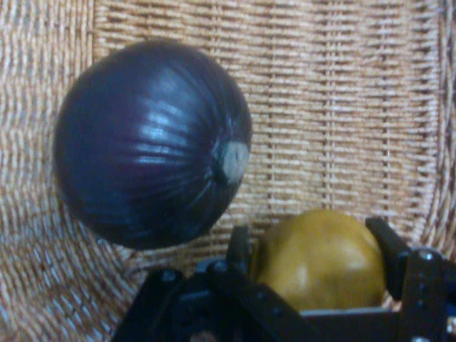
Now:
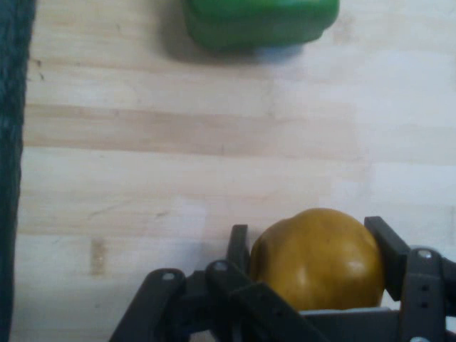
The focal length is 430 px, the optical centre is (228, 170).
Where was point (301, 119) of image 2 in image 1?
out of view
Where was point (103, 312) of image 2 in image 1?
out of view
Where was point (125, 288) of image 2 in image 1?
out of view
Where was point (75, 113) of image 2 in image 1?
out of view
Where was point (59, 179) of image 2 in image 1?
out of view
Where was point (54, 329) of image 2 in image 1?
out of view
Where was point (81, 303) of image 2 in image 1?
out of view
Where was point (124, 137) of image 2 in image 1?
out of view
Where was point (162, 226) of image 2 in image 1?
out of view
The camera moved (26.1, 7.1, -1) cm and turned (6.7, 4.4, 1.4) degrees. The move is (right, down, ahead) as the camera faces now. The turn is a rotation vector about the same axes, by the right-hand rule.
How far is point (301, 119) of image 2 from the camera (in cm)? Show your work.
Same point in image 1: out of view, so can't triangulate
Depth by eye ≈ 25.4 cm
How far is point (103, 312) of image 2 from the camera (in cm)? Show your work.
Same point in image 1: out of view, so can't triangulate
Depth by eye ≈ 22.7 cm
